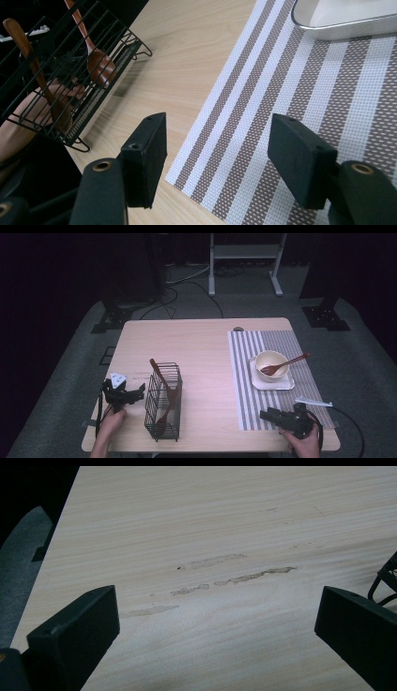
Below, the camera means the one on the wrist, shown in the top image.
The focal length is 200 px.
Question: What's the distance from my viewpoint to point (x=358, y=81)? Give it in millimetres.
Answer: Approximately 118 mm.

Question: What's the distance from my viewpoint to point (x=159, y=29)? Give it in millimetres.
Answer: Approximately 420 mm.

Question: What's the distance from my viewpoint to point (x=274, y=15)? Give it in millimetres.
Answer: Approximately 200 mm.

Question: What's the distance from my viewpoint to point (x=298, y=170)? Give it in millimetres.
Answer: Approximately 73 mm.

Question: What's the distance from my viewpoint to point (x=252, y=59)? Give it in millimetres.
Answer: Approximately 188 mm.

